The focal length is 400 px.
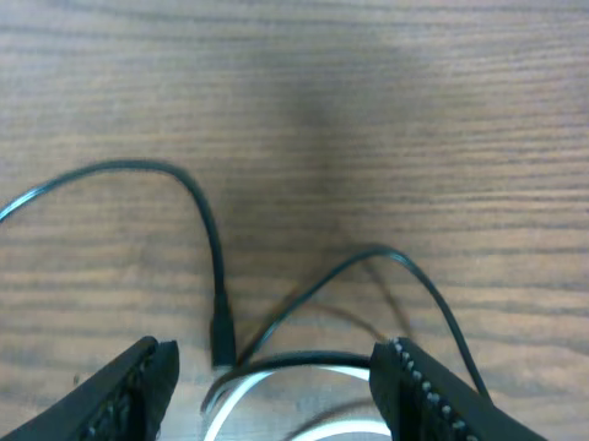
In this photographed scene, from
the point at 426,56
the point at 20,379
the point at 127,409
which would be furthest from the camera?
the point at 426,56

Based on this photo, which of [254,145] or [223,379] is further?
[254,145]

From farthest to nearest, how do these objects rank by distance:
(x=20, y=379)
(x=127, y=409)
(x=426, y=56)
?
(x=426, y=56), (x=20, y=379), (x=127, y=409)

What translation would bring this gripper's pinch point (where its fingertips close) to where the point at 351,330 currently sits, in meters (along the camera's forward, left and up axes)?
(0.086, -0.031, -0.016)

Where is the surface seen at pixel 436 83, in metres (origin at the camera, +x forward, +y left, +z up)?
(0.215, -0.075, 0.073)

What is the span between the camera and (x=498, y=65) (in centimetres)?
21.9

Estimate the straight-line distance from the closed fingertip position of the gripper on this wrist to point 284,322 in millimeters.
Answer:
87

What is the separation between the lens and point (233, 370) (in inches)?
6.87

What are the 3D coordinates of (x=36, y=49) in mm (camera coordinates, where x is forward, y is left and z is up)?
(218, 147, 98)

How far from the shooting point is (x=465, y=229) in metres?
0.19

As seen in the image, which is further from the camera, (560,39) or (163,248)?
(560,39)

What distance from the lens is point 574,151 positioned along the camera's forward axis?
20.6 cm

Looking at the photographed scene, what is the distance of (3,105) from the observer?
0.21 metres

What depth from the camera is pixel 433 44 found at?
8.74 inches

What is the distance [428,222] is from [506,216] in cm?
3.8

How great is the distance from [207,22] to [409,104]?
122 millimetres

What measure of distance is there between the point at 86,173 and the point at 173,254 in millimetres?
64

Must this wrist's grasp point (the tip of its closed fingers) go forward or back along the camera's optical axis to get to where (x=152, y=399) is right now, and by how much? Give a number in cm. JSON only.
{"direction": "back", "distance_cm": 2.5}

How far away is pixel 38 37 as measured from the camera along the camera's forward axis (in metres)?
0.22

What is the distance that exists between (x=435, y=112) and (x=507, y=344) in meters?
0.12

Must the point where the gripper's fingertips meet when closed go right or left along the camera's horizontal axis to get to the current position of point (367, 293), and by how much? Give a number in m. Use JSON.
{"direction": "right", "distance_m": 0.039}

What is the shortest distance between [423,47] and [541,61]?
0.207 ft

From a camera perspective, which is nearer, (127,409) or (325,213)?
(127,409)

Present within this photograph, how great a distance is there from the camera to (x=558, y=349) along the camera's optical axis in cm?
18.0

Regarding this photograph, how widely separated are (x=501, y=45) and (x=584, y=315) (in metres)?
0.14

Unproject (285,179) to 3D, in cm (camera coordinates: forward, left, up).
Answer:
(19.9, 0.5, 2.0)

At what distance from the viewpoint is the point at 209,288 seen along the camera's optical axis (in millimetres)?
184
